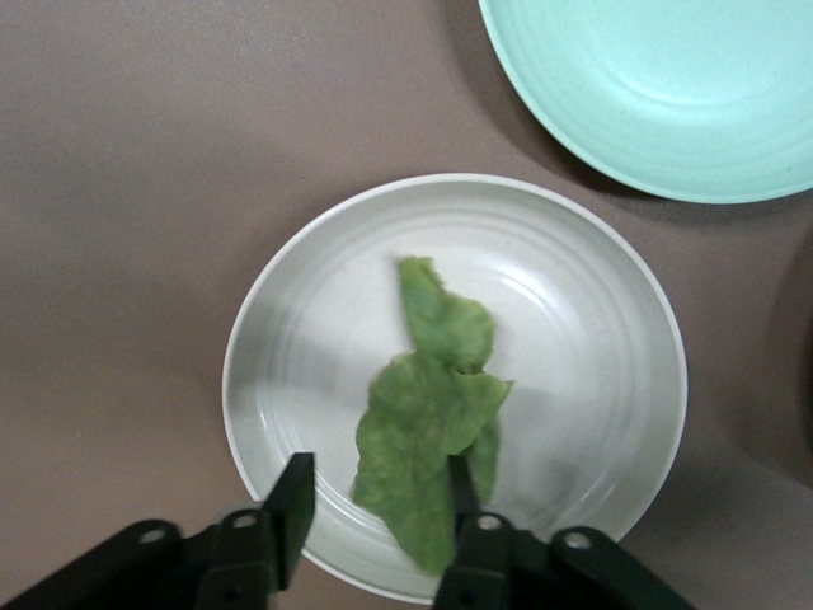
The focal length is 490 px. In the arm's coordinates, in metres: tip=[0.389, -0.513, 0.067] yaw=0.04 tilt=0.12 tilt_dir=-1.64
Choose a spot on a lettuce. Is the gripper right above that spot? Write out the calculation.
Lettuce: at (427, 407)
Going straight down, the gripper lands at: (388, 430)
Error right in the picture ≈ 0.017 m
Error up in the picture ≈ 0.011 m
Picture right, in the arm's axes = (cos(yaw), sin(yaw)) = (cos(0.04), sin(0.04)) = (0.999, 0.040)
Picture up, in the arm's axes = (-sin(yaw), cos(yaw)) = (-0.040, 0.999)
Move = error right × picture right + error up × picture up = 0.017 × (0.999, 0.040) + 0.011 × (-0.040, 0.999) = (0.017, 0.012) m
New position = tip + move = (0.389, -0.513) + (0.017, 0.012) = (0.406, -0.501) m
Distance to move = √(0.017² + 0.012²) = 0.021 m
Lined up (within 0.02 m)? 0.021 ≥ 0.02, so no
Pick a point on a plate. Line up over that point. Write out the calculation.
Plate: at (578, 343)
Going straight down, the gripper lands at: (388, 430)
Error right in the picture ≈ 0.084 m
Error up in the picture ≈ 0.034 m
Picture right, in the arm's axes = (cos(yaw), sin(yaw)) = (cos(0.04), sin(0.04)) = (0.999, 0.040)
Picture up, in the arm's axes = (-sin(yaw), cos(yaw)) = (-0.040, 0.999)
Move = error right × picture right + error up × picture up = 0.084 × (0.999, 0.040) + 0.034 × (-0.040, 0.999) = (0.083, 0.037) m
New position = tip + move = (0.389, -0.513) + (0.083, 0.037) = (0.472, -0.476) m
Distance to move = √(0.083² + 0.037²) = 0.091 m
Lined up before the move (within 0.02 m)? 0.091 ≥ 0.02, so no
